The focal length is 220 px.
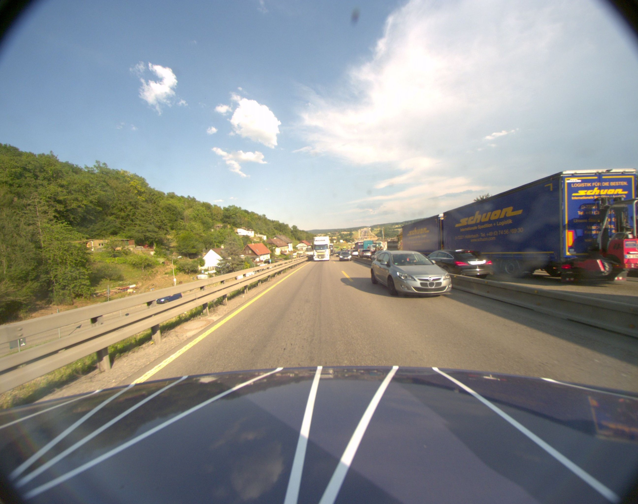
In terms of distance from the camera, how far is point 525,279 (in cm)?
1067

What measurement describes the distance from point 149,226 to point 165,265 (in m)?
12.4

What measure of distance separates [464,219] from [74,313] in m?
46.5

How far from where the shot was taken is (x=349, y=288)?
963cm

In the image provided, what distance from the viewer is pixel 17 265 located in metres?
26.8

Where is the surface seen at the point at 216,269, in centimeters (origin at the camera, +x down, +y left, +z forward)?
(439, 3082, 6670)

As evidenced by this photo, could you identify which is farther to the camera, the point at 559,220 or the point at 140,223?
the point at 140,223

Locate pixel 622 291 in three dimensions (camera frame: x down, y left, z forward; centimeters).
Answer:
(121, -991, 734)

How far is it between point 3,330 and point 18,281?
5.44 m

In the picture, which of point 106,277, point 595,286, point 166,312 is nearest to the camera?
point 166,312

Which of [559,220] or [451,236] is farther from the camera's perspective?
[451,236]

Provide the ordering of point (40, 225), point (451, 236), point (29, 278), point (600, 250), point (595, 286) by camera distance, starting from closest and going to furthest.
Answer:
point (600, 250), point (595, 286), point (451, 236), point (29, 278), point (40, 225)

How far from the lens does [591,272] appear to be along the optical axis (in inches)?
293

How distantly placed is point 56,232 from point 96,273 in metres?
15.5

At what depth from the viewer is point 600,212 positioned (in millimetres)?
7584

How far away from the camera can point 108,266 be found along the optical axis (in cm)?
4248

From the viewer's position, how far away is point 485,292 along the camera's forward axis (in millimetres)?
6611

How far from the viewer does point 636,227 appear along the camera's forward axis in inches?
263

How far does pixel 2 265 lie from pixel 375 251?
170 ft

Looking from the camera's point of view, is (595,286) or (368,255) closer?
(595,286)

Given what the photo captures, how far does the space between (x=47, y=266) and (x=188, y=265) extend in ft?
88.6

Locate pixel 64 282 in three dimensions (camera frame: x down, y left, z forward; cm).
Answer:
(399, 3632, 3186)

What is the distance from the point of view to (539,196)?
8810 millimetres
